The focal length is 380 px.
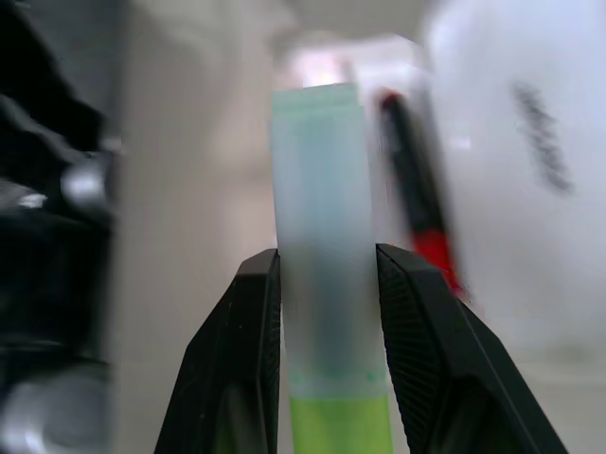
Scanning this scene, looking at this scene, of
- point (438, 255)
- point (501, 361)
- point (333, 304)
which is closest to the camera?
point (501, 361)

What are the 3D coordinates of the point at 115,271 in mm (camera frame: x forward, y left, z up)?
(223, 109, -27)

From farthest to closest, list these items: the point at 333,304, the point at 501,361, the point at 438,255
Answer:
the point at 438,255, the point at 333,304, the point at 501,361

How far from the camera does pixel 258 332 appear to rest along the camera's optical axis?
2.47 inches

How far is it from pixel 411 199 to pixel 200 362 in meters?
0.155

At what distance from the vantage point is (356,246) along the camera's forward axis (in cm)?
8.8

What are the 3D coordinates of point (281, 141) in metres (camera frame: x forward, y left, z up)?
(0.092, 0.004, 0.021)

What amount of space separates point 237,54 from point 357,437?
23.7 cm

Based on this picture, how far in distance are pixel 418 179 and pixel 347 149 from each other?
11.4cm

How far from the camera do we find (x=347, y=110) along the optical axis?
92 mm

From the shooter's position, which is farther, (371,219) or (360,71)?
(360,71)

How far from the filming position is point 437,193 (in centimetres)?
19.6

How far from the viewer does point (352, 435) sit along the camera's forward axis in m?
0.087

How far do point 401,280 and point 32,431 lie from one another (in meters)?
0.315

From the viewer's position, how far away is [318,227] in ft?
0.289

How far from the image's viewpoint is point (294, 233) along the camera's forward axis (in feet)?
0.294

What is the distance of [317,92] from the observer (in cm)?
9.3

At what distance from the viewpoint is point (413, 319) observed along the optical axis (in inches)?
2.66

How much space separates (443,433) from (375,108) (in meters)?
0.186

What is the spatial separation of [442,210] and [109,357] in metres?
0.203

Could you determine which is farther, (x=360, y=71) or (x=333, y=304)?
(x=360, y=71)

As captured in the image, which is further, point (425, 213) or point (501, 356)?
point (425, 213)

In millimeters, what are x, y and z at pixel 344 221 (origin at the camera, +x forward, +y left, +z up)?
(88, -11, 1)
